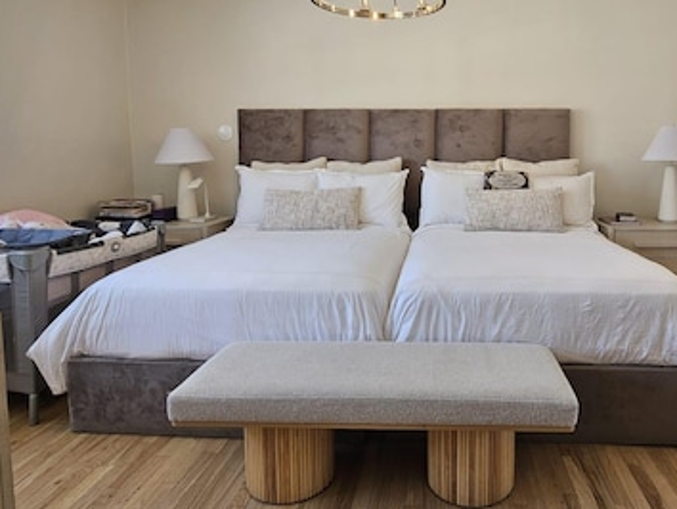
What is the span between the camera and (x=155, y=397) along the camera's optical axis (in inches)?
86.2

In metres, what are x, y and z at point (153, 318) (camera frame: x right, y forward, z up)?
(-0.68, 2.13, -0.23)

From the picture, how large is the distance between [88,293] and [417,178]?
7.02 feet

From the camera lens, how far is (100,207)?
376 cm

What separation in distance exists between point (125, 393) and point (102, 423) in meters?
0.18

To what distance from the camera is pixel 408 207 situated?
11.7 feet

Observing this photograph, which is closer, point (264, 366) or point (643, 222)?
point (264, 366)

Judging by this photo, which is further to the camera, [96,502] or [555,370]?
[96,502]

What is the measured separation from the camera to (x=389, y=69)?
11.5ft

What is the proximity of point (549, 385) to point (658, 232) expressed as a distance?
79.9 inches

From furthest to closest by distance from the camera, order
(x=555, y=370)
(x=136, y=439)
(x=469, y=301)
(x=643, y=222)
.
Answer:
1. (x=643, y=222)
2. (x=136, y=439)
3. (x=469, y=301)
4. (x=555, y=370)

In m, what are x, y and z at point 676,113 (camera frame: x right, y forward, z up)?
(2.48, 3.10, 1.02)

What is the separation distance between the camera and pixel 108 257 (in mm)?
2798

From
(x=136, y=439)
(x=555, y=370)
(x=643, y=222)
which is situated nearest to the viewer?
(x=555, y=370)

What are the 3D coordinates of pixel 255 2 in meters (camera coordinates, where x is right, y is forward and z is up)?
(-0.59, 3.64, 1.90)

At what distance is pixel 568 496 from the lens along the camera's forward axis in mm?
1636

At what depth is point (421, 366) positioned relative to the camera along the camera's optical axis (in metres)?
1.63

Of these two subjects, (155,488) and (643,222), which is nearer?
(155,488)

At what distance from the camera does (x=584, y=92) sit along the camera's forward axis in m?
3.22

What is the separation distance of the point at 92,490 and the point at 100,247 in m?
1.18

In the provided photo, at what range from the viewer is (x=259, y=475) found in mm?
1792

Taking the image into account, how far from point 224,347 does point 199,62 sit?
264 centimetres

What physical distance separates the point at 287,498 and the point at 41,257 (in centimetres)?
147
